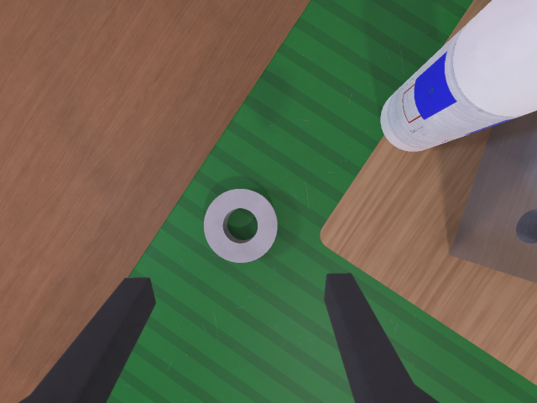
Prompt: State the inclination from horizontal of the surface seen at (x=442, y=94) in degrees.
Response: 90°

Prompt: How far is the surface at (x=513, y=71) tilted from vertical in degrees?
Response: 28°

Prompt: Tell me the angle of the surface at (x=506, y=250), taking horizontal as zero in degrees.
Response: 90°

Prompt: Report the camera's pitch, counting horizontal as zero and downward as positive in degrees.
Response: 87°

